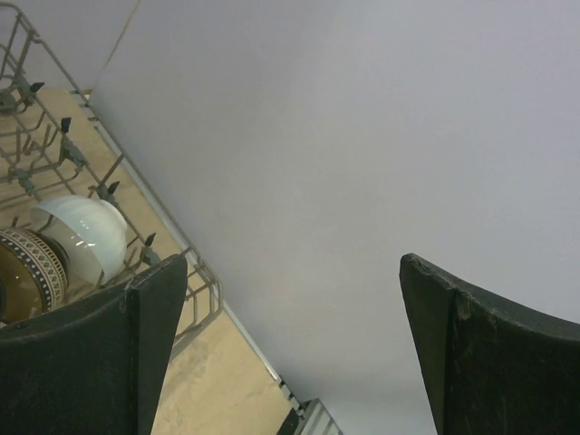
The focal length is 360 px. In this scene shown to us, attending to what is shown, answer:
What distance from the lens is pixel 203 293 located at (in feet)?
2.079

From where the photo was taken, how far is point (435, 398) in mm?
113

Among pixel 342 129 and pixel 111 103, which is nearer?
pixel 342 129

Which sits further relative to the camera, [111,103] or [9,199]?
[111,103]

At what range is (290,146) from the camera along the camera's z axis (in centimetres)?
51.5

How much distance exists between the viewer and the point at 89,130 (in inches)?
24.48

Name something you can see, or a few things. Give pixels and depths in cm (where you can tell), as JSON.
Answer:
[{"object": "grey wire dish rack", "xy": [63, 149]}, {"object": "dotted band", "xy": [32, 266]}, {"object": "white bowl", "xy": [86, 236], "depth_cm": 38.5}]

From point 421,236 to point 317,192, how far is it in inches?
6.17

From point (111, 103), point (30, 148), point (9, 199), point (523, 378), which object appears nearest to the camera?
point (523, 378)

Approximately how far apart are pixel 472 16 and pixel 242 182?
0.373 meters

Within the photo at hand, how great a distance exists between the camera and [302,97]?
48.1cm

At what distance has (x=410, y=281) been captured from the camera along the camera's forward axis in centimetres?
13.5

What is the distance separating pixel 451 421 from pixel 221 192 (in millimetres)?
542

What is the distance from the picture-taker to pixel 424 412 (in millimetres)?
572

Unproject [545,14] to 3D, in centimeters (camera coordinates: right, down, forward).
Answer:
(23.7, -19.8, 33.5)

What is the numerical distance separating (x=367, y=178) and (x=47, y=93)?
54.9 cm

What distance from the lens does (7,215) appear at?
469 mm

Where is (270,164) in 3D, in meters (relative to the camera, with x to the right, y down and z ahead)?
(-0.039, -0.088, 0.540)
